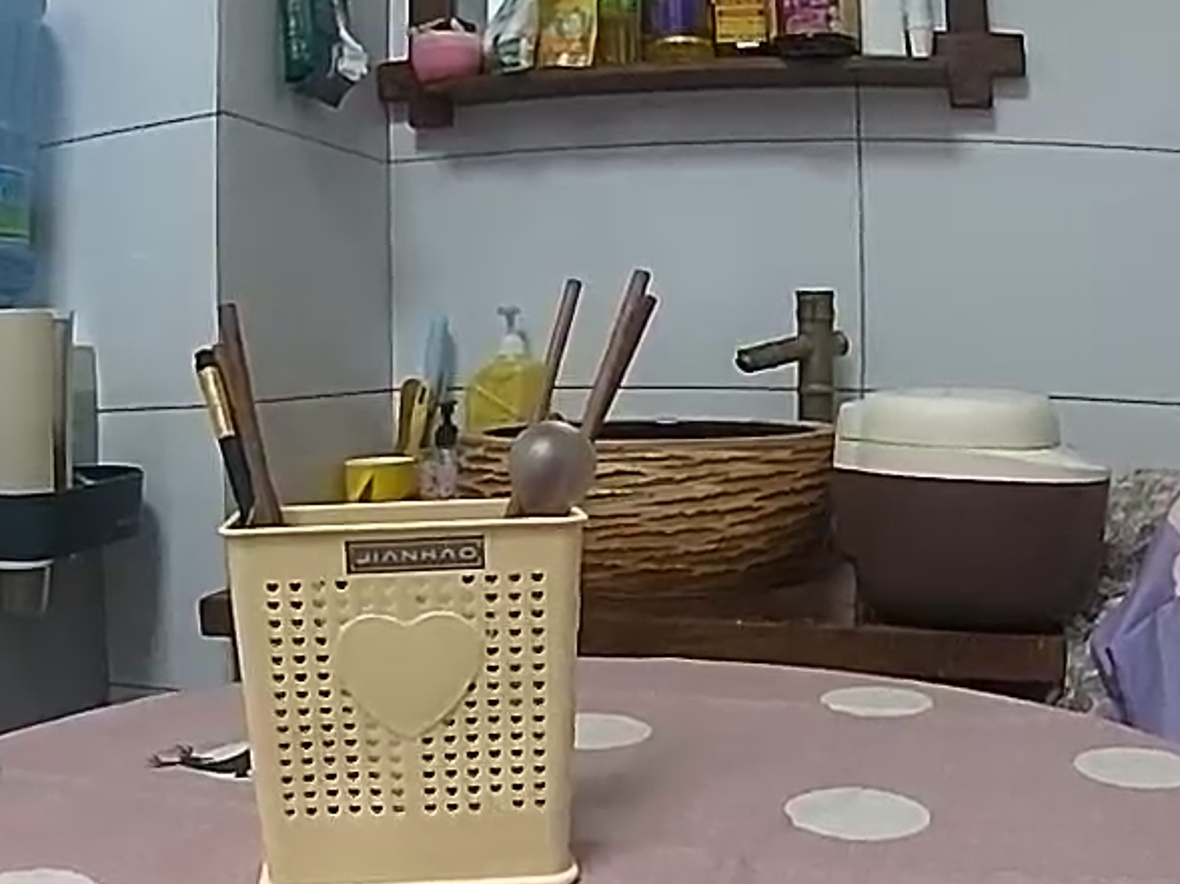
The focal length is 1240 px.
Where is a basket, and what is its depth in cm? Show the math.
Position in the image: (405, 642)
Opposite edges: (245, 705), (573, 693)
Span in pixels = sqrt((573 - 245)**2 + (705 - 693)**2) = 328 px
True span ~ 13.0 cm
Depth = focal length * true span / span in pixels = 1240 * 13.0 / 328 = 49.1 cm
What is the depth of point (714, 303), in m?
1.42
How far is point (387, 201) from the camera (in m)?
1.50
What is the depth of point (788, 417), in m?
1.43
